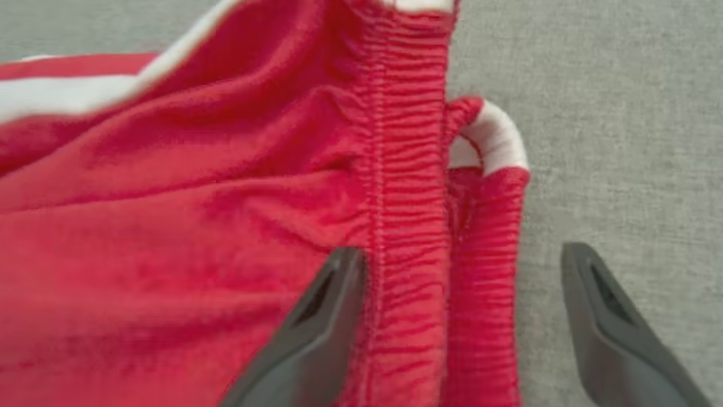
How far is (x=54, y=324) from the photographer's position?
0.105m

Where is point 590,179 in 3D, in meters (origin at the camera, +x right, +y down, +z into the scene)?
(0.058, -0.006, 0.121)

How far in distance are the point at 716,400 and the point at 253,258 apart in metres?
0.097

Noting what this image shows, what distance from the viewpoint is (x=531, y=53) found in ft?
0.525

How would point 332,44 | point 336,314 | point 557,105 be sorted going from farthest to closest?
point 557,105 → point 332,44 → point 336,314

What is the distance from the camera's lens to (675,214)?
0.109 m

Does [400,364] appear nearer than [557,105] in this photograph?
Yes

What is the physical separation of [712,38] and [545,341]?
0.394 ft

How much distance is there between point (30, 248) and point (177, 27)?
0.445 ft

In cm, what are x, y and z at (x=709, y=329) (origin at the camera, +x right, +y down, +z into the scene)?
(7.0, 2.6, 9.1)

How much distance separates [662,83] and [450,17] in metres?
0.076

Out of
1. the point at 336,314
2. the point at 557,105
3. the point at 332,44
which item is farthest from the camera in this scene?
the point at 557,105

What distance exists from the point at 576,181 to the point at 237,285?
8.5cm

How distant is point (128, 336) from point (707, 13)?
0.638 ft

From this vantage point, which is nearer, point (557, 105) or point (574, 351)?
point (574, 351)

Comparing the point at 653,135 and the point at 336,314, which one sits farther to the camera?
the point at 653,135

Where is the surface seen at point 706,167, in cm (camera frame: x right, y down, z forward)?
(8.7, -0.9, 11.5)

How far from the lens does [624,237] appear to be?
0.108m

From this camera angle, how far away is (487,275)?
10.1 cm

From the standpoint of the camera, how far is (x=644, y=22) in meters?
0.159

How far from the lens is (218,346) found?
10.2cm

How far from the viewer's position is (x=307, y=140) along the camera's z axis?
118mm

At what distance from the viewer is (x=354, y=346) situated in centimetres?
9.6
